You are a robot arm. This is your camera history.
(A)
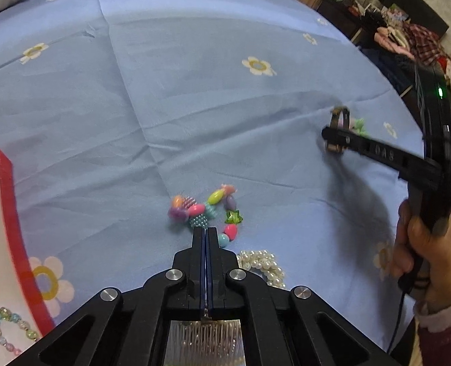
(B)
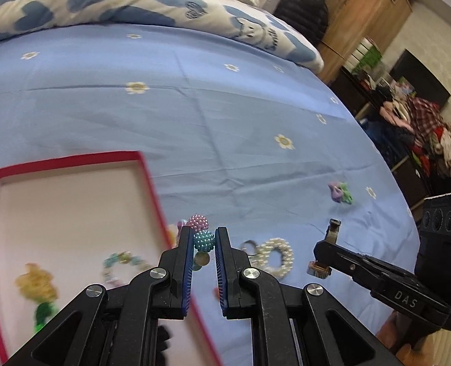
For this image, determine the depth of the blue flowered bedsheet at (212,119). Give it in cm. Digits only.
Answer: 39.0
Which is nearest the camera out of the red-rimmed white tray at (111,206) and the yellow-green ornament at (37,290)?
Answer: yellow-green ornament
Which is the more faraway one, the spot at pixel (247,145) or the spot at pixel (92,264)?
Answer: spot at pixel (247,145)
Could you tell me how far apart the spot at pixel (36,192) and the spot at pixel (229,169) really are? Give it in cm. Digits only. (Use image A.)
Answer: 16.5
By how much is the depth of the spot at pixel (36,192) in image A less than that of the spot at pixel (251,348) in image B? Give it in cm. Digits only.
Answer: 7.1
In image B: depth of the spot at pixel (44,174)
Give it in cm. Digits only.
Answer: 19.3
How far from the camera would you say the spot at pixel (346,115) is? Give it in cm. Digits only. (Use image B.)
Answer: 82.8
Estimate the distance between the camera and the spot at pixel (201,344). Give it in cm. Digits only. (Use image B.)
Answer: 16.7
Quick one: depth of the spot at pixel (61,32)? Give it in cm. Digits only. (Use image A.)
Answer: 18.3
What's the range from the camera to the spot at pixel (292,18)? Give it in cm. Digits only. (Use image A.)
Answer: 47.0
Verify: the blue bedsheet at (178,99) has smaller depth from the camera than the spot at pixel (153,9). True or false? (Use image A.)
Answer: True.
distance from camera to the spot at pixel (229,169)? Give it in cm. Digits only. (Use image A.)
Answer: 18.0
